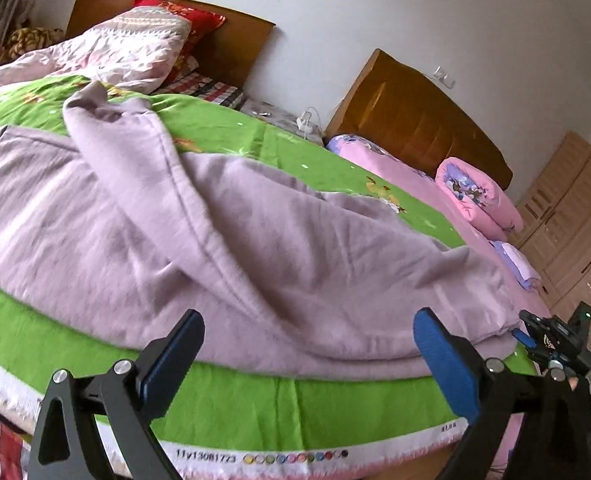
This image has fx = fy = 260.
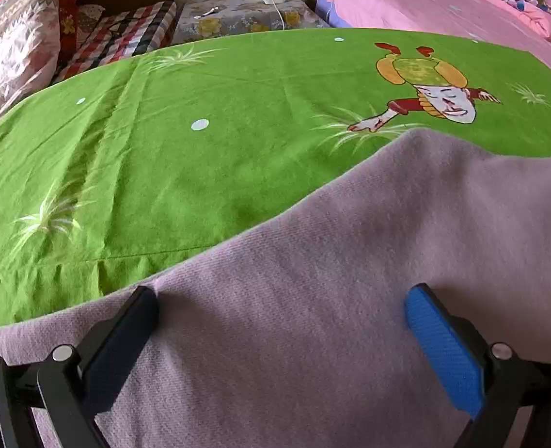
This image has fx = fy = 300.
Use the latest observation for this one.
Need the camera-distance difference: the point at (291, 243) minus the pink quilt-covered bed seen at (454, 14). Roughly -20.3 in.
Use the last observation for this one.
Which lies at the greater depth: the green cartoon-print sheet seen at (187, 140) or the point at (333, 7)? That would be the point at (333, 7).
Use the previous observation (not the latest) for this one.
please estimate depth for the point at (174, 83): 39.0 in from the camera.
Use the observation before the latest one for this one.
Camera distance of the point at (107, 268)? Roughly 5.9 in.
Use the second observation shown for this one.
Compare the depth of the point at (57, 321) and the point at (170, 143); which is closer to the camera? The nearer one is the point at (57, 321).
